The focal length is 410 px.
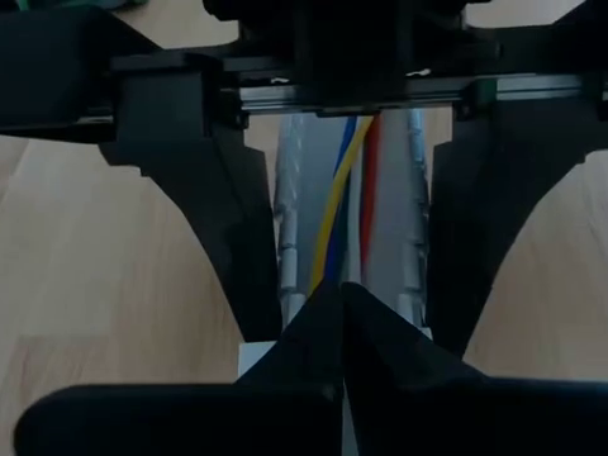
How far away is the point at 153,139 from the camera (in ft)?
0.30

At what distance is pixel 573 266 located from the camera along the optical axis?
0.14 meters

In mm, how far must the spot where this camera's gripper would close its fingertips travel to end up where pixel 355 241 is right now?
21

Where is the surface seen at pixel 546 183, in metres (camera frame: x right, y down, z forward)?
(0.055, -0.010, 0.095)

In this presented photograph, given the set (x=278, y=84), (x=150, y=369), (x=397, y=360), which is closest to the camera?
(x=397, y=360)

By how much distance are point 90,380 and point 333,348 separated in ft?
0.40

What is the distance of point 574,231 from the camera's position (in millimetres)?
148

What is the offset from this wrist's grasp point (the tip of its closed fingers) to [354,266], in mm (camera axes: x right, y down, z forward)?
(6, -8, 10)

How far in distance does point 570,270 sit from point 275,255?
0.334 feet

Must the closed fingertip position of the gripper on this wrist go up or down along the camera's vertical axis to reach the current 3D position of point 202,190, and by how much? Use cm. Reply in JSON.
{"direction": "up", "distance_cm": 2.8}

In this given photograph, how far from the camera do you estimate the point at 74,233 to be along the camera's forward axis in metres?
0.18

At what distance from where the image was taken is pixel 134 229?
17.8cm

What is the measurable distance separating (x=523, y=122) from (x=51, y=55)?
0.315 feet

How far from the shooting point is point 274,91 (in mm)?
101

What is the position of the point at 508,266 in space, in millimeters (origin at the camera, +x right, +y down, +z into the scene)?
(72, 14, 146)

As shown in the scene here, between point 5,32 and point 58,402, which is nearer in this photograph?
point 58,402

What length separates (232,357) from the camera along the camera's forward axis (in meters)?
0.15

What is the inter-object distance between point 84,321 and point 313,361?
132 millimetres

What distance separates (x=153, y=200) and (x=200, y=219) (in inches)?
3.60

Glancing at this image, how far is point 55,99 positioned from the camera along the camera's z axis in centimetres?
7.7

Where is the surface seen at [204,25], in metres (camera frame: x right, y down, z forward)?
(-0.058, -0.117, 0.238)

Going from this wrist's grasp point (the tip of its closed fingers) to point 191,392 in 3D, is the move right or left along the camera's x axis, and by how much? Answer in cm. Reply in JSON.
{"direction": "left", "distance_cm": 1.8}

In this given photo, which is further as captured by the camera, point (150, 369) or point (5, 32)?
point (150, 369)

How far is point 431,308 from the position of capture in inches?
4.34

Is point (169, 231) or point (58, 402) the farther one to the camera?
point (169, 231)

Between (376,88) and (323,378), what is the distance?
0.07 meters

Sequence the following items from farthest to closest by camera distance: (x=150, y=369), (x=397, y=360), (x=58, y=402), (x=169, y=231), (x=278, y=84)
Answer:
(x=169, y=231) > (x=150, y=369) > (x=278, y=84) > (x=397, y=360) > (x=58, y=402)
